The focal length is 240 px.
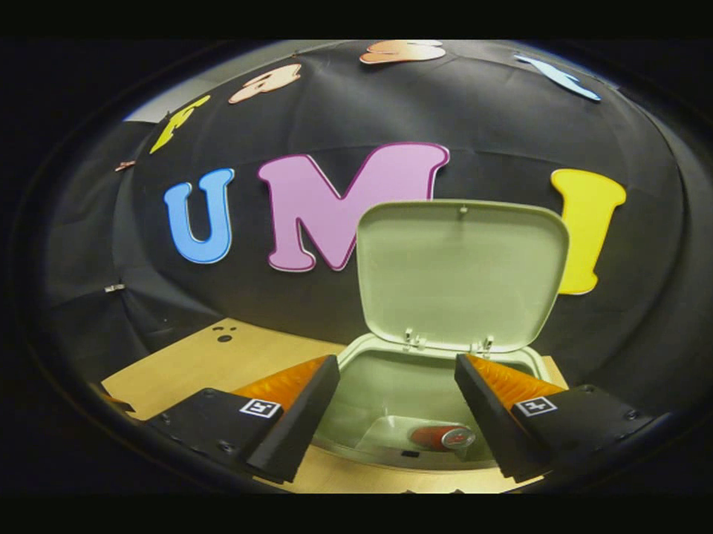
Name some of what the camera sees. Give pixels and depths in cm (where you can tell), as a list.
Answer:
- lid (460, 274): 20.2 cm
- garbage bin (432, 400)
- pop can (442, 436)

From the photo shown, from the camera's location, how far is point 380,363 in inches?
10.70

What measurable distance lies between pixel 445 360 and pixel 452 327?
0.050 meters

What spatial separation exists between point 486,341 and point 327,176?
0.383 metres

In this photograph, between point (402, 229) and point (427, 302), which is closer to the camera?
point (402, 229)

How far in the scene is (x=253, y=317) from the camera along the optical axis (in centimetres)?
71.5

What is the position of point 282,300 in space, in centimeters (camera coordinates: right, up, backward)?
(-20.3, -10.1, -60.8)

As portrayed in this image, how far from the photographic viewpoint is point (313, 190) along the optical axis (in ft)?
1.347

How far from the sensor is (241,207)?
1.599 ft

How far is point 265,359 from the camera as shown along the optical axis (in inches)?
24.87

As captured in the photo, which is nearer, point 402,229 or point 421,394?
point 402,229

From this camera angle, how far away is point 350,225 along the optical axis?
41.8cm

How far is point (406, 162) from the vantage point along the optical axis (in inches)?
13.26

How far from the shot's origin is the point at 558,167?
0.241 meters

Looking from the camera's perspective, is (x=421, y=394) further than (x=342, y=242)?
No

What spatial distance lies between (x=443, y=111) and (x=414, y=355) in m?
0.416

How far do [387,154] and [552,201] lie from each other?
29.3 centimetres

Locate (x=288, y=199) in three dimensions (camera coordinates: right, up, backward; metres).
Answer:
(-0.139, 0.150, -0.436)
